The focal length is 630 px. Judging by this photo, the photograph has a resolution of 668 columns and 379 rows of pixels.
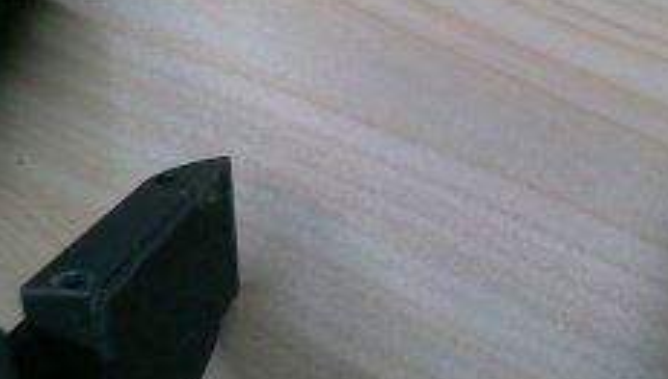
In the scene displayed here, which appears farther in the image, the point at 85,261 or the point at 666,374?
the point at 666,374

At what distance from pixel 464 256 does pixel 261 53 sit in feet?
0.188

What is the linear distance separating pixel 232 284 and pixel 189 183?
26mm

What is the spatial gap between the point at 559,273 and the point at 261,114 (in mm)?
61

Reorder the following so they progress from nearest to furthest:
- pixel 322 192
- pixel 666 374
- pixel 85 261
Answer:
pixel 85 261
pixel 666 374
pixel 322 192

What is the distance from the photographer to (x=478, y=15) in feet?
0.412

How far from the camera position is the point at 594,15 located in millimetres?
122

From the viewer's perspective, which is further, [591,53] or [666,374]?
[591,53]

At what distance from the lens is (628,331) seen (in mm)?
95

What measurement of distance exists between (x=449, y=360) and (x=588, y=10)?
7.7 centimetres

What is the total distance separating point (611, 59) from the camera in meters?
0.117

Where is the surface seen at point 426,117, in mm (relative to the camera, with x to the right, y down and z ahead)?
(18, -14, 117)

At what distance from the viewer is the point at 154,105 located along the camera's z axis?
0.408 feet

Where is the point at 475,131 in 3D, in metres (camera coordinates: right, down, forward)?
(0.026, -0.011, 0.114)

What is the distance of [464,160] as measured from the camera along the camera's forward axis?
0.366 feet

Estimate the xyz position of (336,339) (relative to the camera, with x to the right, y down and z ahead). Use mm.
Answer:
(1, 23, 101)

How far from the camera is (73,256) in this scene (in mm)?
68

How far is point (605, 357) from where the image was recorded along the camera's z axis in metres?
0.094

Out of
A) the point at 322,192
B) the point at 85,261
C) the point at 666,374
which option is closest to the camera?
the point at 85,261

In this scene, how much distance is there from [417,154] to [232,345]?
0.146ft

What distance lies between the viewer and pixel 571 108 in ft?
0.373

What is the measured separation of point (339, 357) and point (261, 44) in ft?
0.210

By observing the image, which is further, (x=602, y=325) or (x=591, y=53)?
(x=591, y=53)
